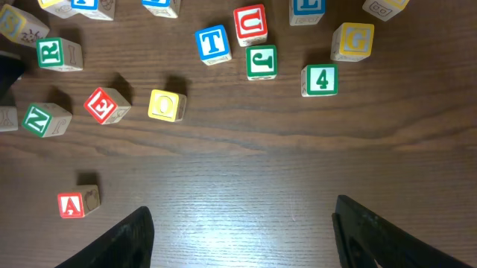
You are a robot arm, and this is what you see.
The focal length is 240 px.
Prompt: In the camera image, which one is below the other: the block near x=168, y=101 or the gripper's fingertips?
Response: The gripper's fingertips

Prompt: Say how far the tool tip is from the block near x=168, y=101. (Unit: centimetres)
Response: Around 18.6 centimetres

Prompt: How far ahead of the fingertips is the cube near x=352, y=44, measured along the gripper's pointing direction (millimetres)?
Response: Around 175 millimetres

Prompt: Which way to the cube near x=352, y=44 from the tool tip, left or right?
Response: Right

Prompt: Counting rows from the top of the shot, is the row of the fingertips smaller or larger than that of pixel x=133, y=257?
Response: Smaller

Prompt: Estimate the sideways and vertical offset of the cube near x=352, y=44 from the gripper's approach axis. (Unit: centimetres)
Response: 11.1 centimetres right; 5.3 centimetres up

